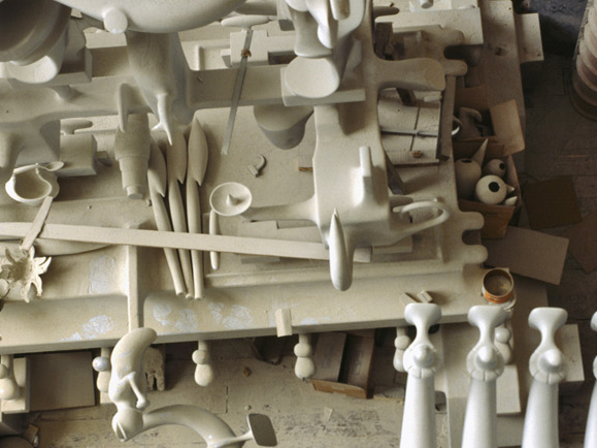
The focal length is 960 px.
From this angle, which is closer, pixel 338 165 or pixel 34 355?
pixel 338 165

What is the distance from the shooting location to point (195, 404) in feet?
16.1

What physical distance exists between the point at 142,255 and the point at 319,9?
7.31ft

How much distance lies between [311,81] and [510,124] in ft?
4.81

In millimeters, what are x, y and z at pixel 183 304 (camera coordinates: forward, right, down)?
(4476, -538, 380)

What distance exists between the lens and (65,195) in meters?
4.54

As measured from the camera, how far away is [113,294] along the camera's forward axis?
445 centimetres

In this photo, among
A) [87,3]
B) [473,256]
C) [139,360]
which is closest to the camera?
[87,3]

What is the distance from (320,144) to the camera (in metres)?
3.92

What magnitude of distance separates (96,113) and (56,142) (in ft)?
1.62

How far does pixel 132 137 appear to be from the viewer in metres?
4.01

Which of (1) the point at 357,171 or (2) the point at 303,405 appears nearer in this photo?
(1) the point at 357,171

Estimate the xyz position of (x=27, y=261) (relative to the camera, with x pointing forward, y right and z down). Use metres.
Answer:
(4.54, -1.27, 0.18)

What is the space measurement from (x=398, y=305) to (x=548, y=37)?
1991 millimetres

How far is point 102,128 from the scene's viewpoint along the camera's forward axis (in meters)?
4.55

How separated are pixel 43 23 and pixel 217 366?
7.94 feet

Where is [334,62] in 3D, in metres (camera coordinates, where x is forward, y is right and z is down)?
(3.59, 0.14, -0.59)

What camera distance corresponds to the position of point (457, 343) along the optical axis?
4.52 metres

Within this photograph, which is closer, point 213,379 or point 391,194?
point 391,194

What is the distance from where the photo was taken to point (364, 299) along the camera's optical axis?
4.39 meters

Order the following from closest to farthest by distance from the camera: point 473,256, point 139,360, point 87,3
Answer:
point 87,3
point 139,360
point 473,256

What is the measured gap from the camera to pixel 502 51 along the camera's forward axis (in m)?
4.93

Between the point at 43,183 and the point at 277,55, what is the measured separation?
1.16m
